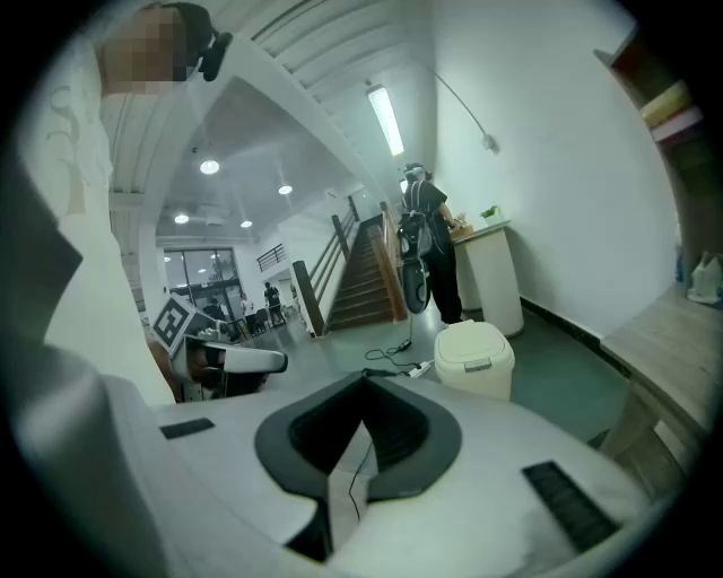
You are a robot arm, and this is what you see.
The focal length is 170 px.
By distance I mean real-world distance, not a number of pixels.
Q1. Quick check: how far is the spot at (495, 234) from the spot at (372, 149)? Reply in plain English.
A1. About 8.4 ft apart.

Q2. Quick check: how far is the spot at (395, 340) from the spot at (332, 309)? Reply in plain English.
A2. About 5.8 ft apart.

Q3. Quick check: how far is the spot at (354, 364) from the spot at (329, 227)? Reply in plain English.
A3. About 12.3 ft apart.

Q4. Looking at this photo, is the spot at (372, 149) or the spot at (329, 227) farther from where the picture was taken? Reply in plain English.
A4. The spot at (329, 227) is more distant.

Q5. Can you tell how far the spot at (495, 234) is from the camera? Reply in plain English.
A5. Depth: 3.1 ft.

